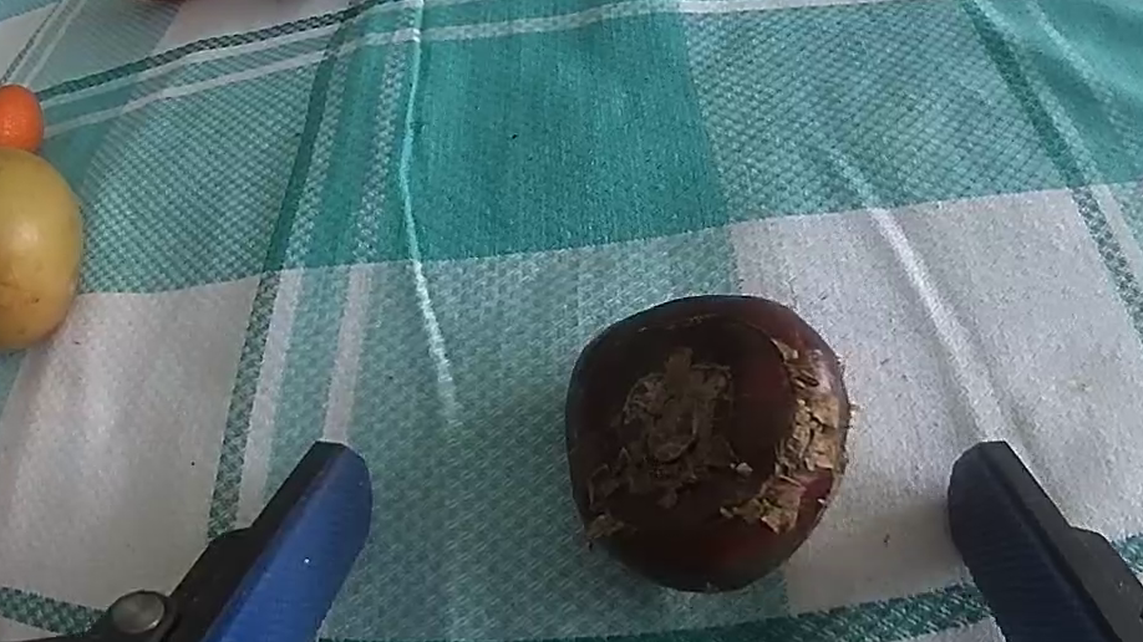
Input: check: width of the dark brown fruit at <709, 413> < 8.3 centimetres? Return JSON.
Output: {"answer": true}
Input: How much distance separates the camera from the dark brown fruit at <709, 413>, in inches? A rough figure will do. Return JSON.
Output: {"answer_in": 4}
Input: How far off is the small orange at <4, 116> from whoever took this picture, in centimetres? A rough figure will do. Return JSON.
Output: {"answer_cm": 17}
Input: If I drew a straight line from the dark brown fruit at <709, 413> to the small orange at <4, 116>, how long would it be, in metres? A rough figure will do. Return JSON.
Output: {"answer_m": 0.23}
